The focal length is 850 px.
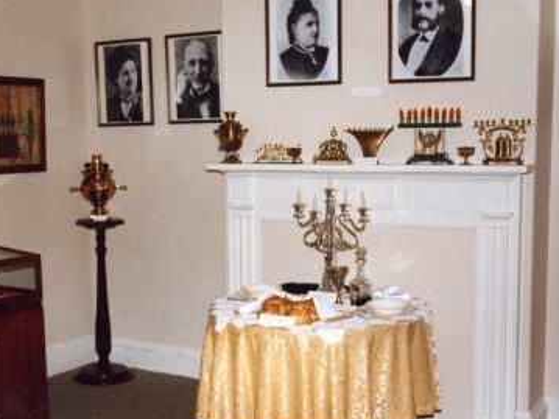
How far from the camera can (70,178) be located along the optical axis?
581 cm

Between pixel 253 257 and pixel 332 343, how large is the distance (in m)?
1.45

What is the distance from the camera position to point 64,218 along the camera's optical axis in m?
5.79

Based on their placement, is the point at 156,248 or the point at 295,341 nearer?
the point at 295,341

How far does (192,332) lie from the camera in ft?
18.7

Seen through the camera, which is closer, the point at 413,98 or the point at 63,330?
the point at 413,98

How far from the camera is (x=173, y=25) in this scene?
5.53 meters

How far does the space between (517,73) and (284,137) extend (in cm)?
137

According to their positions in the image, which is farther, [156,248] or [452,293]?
[156,248]

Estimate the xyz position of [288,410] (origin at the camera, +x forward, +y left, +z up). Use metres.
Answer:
(3.69, -0.04, -0.88)

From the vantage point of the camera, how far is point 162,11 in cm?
556

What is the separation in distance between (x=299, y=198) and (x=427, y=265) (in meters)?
0.79

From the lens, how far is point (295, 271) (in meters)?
4.91

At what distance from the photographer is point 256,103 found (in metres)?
5.00

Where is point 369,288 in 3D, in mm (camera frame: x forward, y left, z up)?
(4155, -441, -388)

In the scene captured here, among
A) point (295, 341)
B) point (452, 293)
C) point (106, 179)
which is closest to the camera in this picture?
point (295, 341)

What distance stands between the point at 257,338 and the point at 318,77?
1719 mm

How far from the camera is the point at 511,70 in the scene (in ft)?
14.0

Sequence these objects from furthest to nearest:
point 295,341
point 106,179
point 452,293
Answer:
point 106,179 → point 452,293 → point 295,341

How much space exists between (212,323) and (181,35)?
2293 millimetres

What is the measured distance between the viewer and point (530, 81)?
4216mm

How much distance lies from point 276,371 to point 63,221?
8.63 feet

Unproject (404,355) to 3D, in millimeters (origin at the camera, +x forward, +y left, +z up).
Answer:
(3731, -547, -644)
